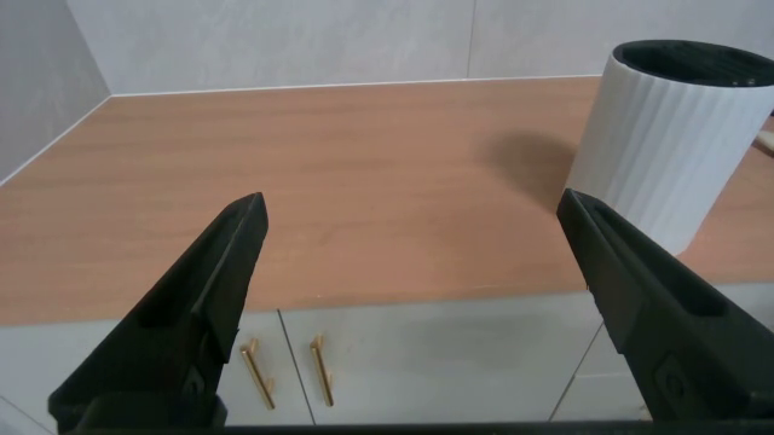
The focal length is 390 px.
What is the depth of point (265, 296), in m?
0.402
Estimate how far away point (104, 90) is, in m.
0.788
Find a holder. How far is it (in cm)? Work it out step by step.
Pixel: (671, 138)
Opposite edges: (601, 82), (737, 166)
Apparent span = sqrt((737 - 601)**2 + (166 - 82)**2) = 160 px
Physical span ~ 14.1 cm
Depth = focal length * physical span / apparent span = 390 * 14.1 / 160 = 34.4 cm
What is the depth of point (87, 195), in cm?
54.7
